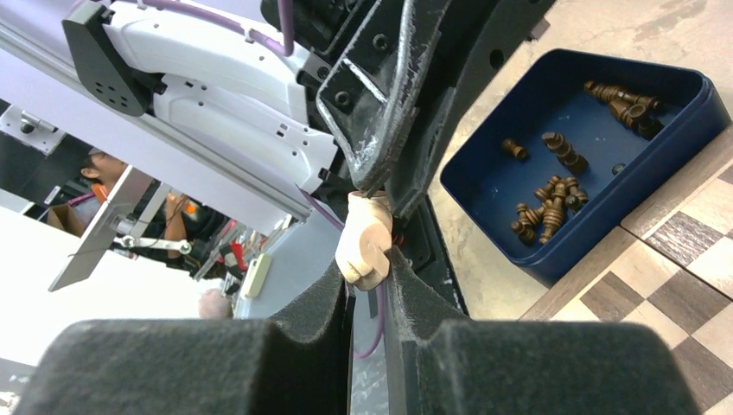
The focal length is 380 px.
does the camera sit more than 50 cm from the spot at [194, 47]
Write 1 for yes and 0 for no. 0
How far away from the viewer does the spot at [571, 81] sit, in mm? Maybe 402 mm.
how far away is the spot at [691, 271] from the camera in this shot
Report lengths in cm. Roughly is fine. Somewhere near 23 cm.
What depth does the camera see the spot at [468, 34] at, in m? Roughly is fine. Depth: 0.15 m.
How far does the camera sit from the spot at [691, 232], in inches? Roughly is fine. About 9 in from the camera.
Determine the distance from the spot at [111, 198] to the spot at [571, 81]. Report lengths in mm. Somewhere around 1118 mm.
